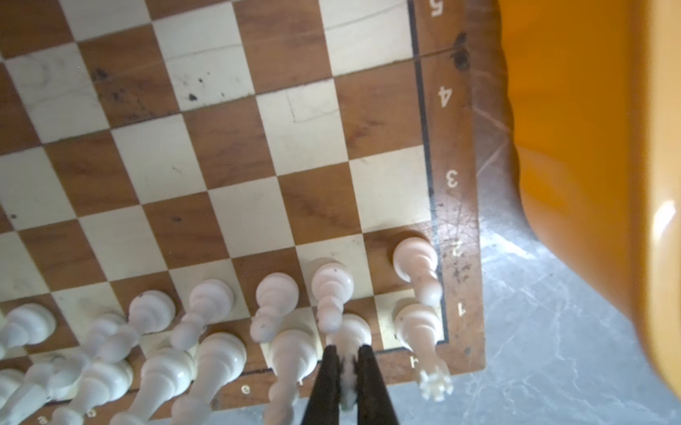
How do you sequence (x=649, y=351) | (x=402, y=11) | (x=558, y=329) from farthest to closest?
(x=558, y=329) > (x=402, y=11) > (x=649, y=351)

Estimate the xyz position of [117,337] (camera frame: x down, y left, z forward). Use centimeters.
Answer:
(3.9, 7.4, 9.5)

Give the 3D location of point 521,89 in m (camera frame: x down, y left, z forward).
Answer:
(-0.034, -0.054, 0.079)

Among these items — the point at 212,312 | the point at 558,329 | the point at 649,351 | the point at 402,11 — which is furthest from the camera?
the point at 558,329

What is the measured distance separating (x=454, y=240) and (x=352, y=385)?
0.06 metres

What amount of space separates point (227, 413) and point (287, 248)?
4.34 inches

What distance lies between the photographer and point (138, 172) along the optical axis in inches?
3.86

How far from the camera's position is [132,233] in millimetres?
105

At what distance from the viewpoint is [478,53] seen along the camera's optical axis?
94 mm

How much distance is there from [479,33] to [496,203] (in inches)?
2.38

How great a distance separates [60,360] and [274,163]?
0.13 m

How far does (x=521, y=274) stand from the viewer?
120 mm

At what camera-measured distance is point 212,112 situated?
0.297 feet

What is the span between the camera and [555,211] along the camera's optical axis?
7.3cm

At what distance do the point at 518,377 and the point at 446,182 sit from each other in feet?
0.36

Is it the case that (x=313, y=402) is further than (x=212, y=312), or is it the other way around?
(x=212, y=312)

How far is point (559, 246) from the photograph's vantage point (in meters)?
0.08

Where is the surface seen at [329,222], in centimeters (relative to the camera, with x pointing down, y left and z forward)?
(0.3, 0.4, 10.0)

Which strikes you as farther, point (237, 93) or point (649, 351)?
point (237, 93)

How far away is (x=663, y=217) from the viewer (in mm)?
43

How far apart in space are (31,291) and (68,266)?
0.02 metres

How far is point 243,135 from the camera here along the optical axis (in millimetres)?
92

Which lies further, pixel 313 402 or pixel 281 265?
pixel 281 265
